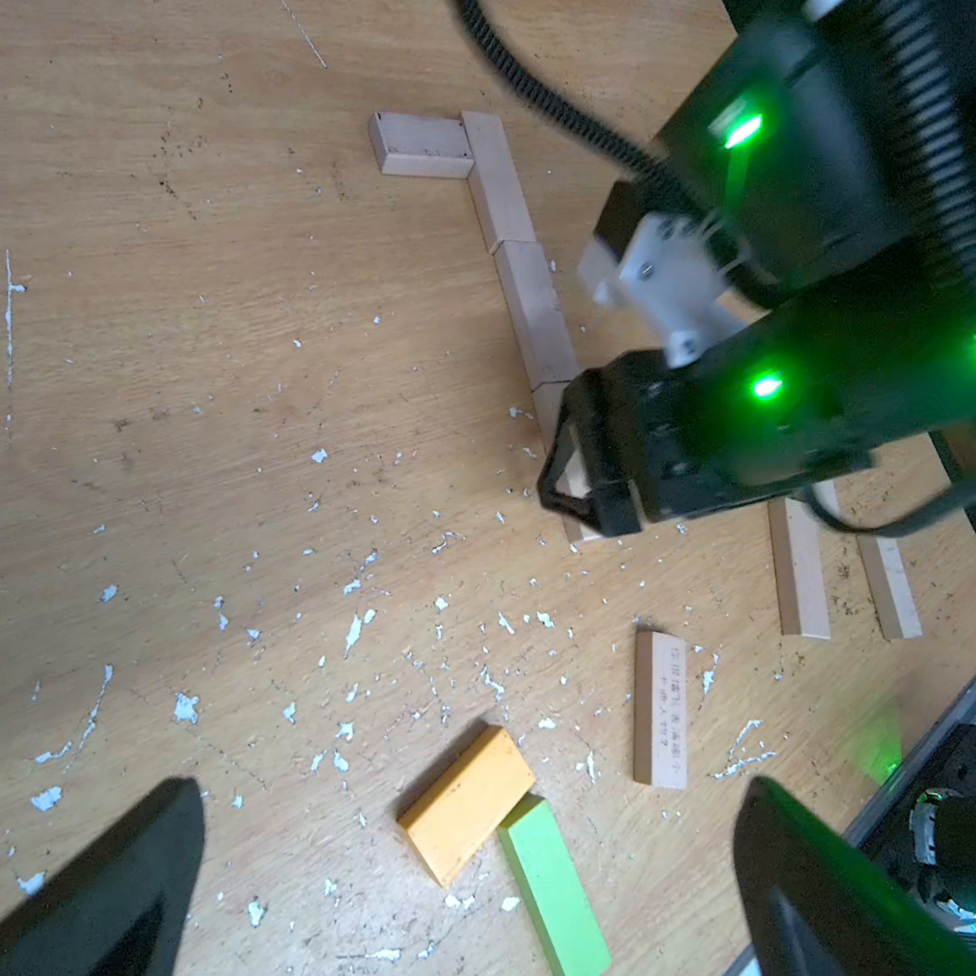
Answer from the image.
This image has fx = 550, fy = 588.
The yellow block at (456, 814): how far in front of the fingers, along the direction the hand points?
The yellow block at (456, 814): 94 mm.

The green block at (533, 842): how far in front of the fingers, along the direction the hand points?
The green block at (533, 842): 97 mm.

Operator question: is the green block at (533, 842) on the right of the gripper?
Yes

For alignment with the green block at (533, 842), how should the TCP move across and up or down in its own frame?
Shift 35 mm right and 160 mm down.

